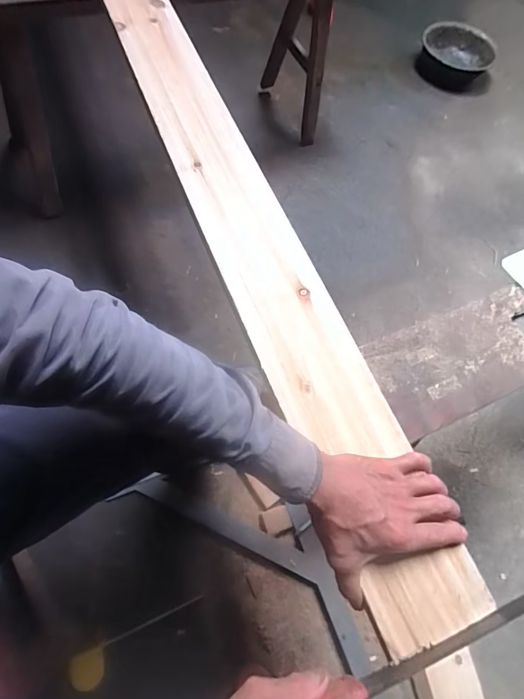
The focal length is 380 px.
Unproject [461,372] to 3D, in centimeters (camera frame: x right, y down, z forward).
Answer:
(26.1, 2.6, 52.6)

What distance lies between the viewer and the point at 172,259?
3.516 feet

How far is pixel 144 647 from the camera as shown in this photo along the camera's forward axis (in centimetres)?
73.8

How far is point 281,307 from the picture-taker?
494 millimetres

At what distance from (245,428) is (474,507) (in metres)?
0.840

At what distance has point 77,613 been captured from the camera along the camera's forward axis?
2.322 feet

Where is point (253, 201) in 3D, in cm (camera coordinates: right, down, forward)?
(-1.6, -22.0, 53.6)

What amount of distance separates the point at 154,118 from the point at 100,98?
2.890 ft

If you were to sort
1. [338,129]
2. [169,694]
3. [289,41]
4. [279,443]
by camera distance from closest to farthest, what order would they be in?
[279,443]
[169,694]
[289,41]
[338,129]

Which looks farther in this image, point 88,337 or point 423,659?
point 423,659

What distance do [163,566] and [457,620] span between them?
577 millimetres

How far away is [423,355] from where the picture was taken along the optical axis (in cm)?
52.8

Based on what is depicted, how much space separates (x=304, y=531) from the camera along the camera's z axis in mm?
830

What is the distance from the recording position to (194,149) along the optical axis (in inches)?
22.10

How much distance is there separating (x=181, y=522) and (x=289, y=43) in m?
1.487

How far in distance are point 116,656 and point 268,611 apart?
0.294 m

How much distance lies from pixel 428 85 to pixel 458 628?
2.011m

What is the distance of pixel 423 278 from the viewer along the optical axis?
1227mm

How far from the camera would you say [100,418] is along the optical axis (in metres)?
0.421

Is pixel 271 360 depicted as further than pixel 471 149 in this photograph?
No

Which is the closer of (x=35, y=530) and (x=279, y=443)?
(x=279, y=443)

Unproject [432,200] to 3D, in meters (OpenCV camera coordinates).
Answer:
(0.596, -0.535, 1.349)

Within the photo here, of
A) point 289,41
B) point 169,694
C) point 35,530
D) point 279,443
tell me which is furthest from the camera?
point 289,41
